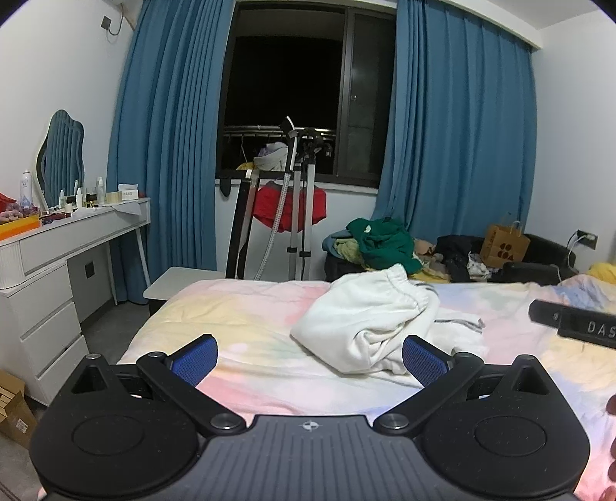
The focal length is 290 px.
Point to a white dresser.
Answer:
[58,270]

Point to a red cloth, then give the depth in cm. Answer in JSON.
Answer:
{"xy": [267, 204], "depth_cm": 147.4}

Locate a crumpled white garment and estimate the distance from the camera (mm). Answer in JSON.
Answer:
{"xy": [370, 320], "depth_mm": 412}

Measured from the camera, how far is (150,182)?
5.679 feet

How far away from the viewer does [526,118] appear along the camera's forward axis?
5.489 ft

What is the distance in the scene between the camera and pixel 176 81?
154.3cm

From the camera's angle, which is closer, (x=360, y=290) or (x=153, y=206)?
(x=360, y=290)

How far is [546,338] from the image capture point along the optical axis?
0.501 metres

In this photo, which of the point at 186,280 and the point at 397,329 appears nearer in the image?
the point at 397,329

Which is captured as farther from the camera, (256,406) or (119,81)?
(119,81)

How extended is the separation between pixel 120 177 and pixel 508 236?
9.447ft

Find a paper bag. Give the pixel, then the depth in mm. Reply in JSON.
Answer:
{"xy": [504, 247], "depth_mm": 1766}

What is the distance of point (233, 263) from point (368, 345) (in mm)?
838

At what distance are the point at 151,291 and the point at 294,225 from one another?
2.609 ft

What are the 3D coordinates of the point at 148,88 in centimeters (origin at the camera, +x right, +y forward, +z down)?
(-119.3, 154.6, -130.4)

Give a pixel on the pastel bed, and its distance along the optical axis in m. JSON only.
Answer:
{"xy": [239, 308], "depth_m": 0.535}

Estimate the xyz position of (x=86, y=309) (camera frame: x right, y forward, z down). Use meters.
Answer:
(-1.570, 1.527, 0.297)

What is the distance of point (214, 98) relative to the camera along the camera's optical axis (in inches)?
63.40

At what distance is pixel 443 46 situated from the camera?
149.6 centimetres

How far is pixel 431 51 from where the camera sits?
151.0 centimetres

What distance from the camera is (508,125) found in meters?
1.702

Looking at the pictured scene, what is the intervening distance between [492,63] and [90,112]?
3046 millimetres
